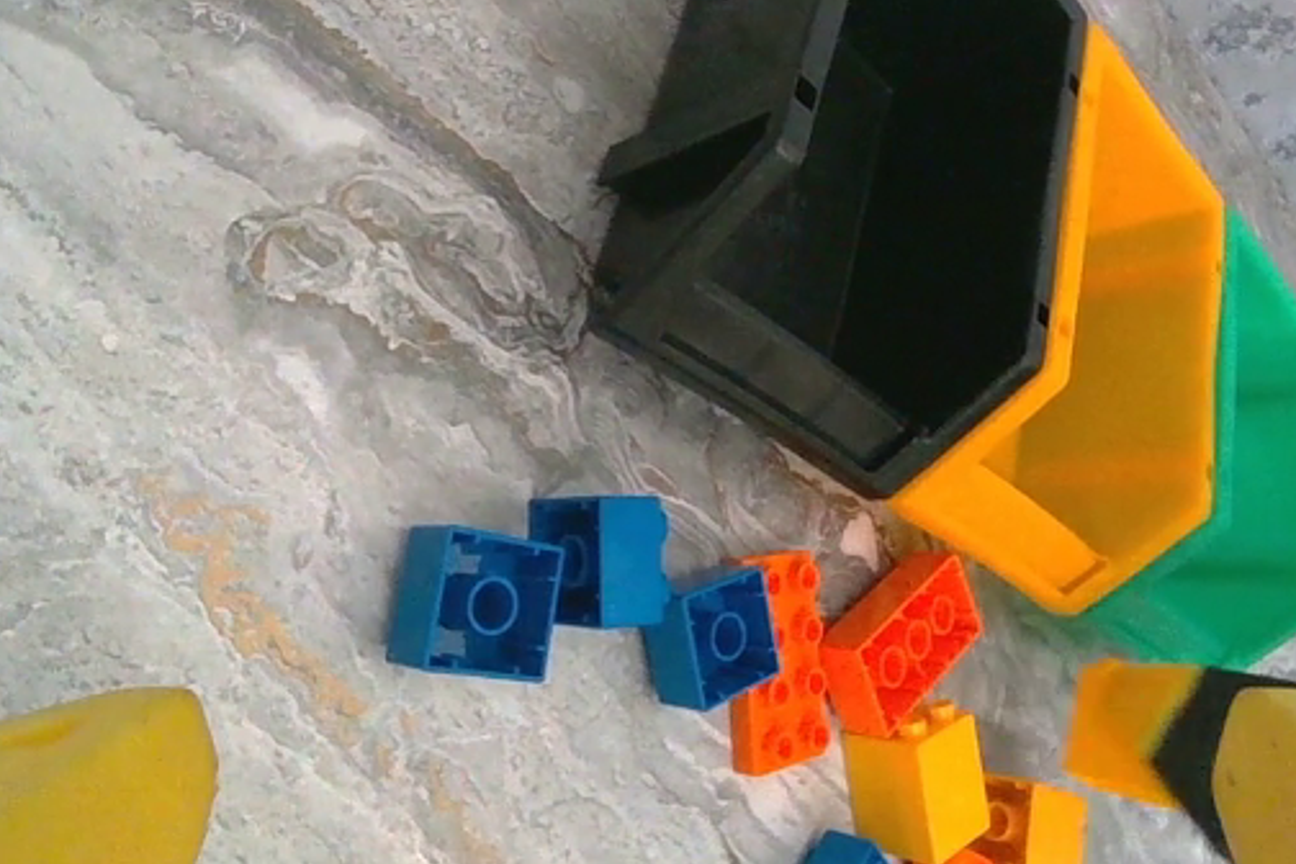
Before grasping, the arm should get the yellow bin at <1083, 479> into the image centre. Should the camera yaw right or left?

right

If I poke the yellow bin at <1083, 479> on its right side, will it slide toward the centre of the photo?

yes

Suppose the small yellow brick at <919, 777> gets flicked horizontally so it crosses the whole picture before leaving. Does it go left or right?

left

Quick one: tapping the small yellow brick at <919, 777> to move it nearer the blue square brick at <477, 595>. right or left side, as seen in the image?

right

